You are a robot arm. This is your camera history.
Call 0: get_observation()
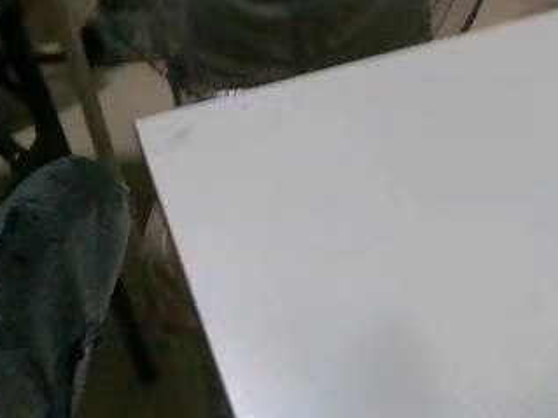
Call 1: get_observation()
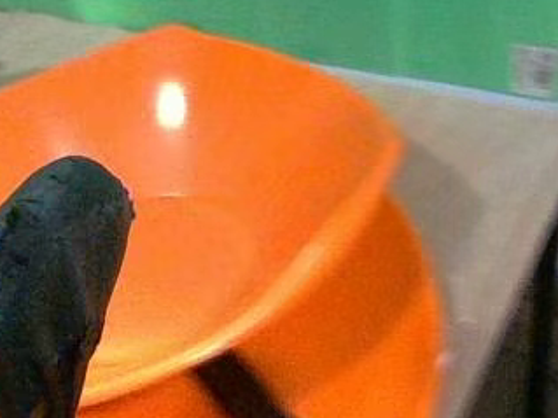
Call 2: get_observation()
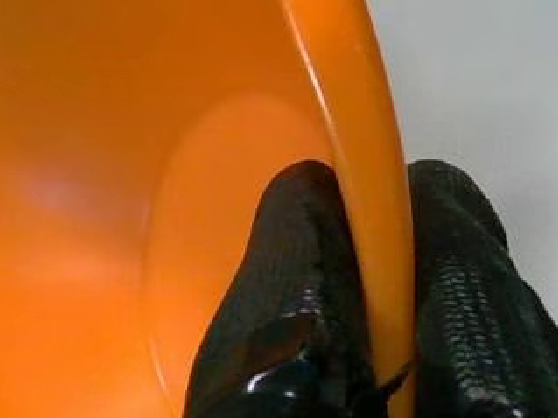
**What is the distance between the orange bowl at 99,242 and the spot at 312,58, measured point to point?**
Looks like 5.6 inches.

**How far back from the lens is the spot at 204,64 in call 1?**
Its depth is about 12.3 inches.

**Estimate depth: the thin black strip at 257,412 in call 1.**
Estimated at 9.3 inches.

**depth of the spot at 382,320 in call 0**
It's 10.9 inches away.

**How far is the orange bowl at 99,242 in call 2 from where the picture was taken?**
That's 7.9 inches.

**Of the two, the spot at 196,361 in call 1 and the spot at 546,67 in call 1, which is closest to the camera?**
The spot at 196,361 in call 1 is nearer.

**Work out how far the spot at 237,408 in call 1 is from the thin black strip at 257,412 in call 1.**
Just about 0.3 inches.

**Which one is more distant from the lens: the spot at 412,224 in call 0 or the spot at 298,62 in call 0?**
My answer is the spot at 298,62 in call 0.

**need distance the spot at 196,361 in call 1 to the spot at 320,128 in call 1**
About 4.5 inches, straight-line.

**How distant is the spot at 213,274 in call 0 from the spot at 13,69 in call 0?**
22.6 inches or so.

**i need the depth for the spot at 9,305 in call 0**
About 2.8 inches.

